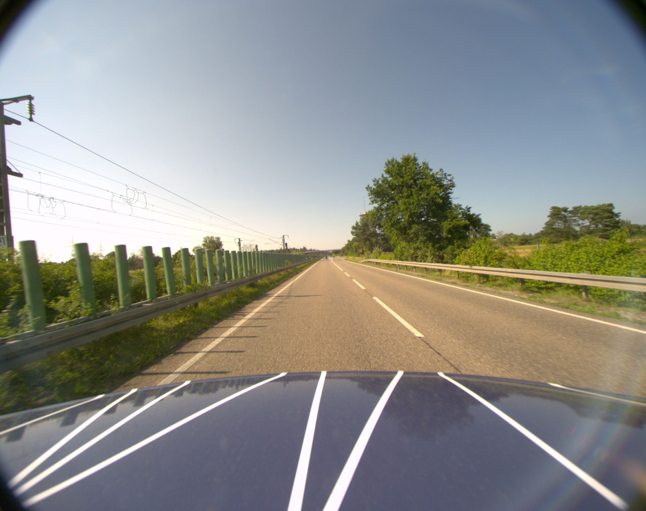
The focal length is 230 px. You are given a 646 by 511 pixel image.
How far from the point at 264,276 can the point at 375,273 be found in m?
9.56

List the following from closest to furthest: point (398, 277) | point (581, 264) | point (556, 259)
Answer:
point (581, 264), point (556, 259), point (398, 277)

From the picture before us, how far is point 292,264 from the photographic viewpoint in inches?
950

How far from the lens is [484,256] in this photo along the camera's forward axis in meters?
13.0

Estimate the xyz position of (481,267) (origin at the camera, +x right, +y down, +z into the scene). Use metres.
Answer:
(7.20, 0.43, 10.42)

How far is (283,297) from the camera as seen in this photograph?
9.32 meters

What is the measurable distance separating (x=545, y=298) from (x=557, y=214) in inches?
3667

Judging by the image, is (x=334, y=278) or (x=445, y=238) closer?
(x=334, y=278)

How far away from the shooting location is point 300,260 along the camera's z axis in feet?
110

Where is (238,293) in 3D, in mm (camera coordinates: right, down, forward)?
(-3597, 1495, 9492)

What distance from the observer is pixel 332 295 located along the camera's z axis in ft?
31.2

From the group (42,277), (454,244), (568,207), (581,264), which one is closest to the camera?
(42,277)

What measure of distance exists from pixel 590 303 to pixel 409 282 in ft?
22.4

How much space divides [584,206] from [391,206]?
88321 millimetres

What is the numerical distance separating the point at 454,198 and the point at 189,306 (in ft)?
79.0

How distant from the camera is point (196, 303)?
6186 millimetres

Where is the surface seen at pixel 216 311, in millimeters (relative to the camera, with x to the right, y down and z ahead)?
(-3340, 1646, 7016)

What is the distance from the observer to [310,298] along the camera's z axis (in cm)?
886

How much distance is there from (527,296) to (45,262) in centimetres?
1401

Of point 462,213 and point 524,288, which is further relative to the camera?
point 462,213

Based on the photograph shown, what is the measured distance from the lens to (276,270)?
1729cm

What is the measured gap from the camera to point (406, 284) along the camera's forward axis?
39.1 feet
